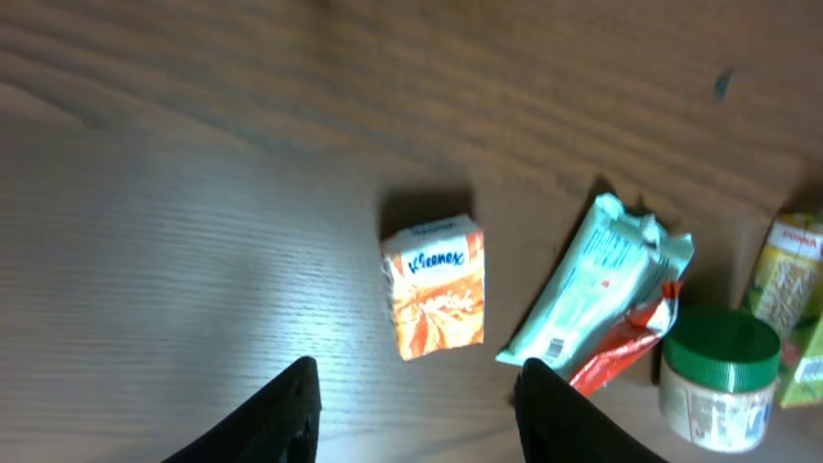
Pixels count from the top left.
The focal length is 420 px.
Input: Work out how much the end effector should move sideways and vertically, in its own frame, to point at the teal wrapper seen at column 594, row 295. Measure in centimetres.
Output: 11.3 centimetres right / 7.8 centimetres down.
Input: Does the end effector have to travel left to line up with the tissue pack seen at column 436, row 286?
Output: No.
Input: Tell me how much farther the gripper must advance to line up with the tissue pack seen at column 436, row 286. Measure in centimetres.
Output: 11.2 centimetres.
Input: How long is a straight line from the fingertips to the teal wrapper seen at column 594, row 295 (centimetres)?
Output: 20.1 centimetres.
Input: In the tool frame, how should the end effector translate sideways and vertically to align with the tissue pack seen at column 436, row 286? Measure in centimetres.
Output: 1.2 centimetres right / 4.9 centimetres down.
